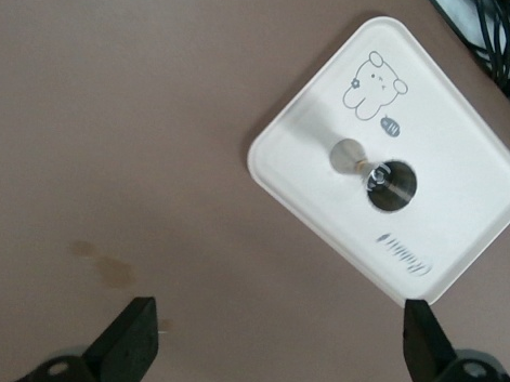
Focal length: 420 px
The straight-line distance between the gripper tips and the tray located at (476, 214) is forty-two centimetres.
